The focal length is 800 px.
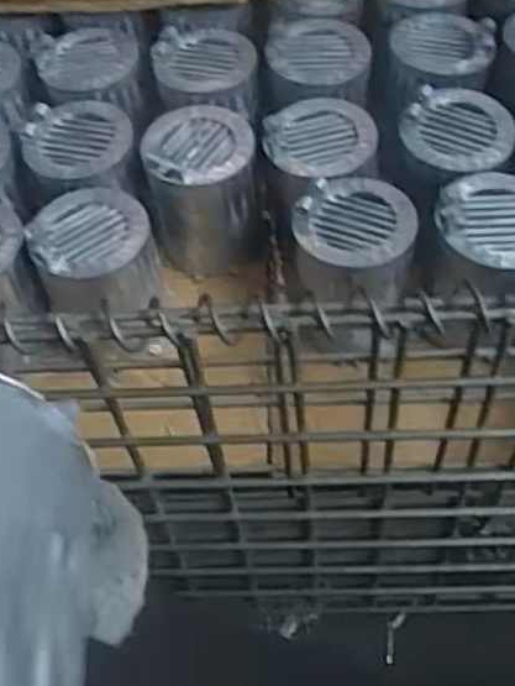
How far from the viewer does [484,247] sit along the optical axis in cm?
52.5

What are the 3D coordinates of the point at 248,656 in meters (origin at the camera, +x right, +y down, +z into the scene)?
(-0.004, 0.163, 0.420)

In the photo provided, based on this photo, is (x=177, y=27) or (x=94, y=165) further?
(x=177, y=27)

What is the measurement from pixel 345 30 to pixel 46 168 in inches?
10.71

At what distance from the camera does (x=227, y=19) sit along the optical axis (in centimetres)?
68.2

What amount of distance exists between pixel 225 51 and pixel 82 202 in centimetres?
18.8

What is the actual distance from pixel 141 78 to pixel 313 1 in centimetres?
16.3

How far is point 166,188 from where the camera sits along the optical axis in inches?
23.50

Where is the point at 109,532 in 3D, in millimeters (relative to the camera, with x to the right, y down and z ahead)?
(-45, 57, 244)

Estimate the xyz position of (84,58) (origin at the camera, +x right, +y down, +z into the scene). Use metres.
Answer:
(-0.147, -0.243, 0.679)

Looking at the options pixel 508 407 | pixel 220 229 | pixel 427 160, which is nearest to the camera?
pixel 508 407

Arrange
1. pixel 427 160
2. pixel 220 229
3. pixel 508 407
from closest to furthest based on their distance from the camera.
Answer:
pixel 508 407, pixel 427 160, pixel 220 229

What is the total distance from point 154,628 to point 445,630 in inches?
17.59

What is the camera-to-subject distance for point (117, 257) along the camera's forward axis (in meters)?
0.560

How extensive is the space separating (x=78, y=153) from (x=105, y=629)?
45.7 centimetres

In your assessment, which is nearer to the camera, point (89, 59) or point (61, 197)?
point (61, 197)

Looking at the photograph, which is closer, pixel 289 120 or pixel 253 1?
pixel 289 120

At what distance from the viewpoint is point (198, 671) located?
405 mm

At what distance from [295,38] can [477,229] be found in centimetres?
24.8

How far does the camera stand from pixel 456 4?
0.664m

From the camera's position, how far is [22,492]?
7.61 inches

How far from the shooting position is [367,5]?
2.221ft

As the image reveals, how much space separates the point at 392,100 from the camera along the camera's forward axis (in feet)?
2.110
